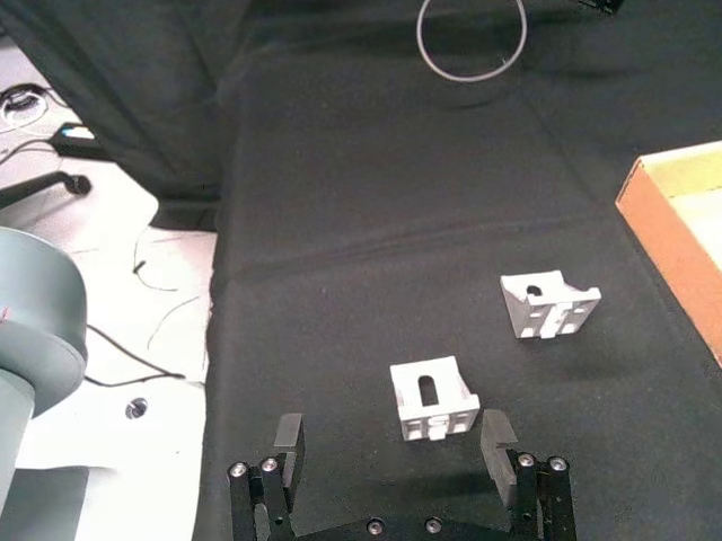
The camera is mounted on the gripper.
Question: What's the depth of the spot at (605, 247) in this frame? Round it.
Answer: 11 in

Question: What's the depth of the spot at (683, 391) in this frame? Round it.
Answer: 9 in

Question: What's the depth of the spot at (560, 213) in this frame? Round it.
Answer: 12 in

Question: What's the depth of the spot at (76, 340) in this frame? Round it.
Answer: 12 in

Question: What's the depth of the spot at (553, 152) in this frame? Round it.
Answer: 13 in

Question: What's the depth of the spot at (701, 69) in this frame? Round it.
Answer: 14 in

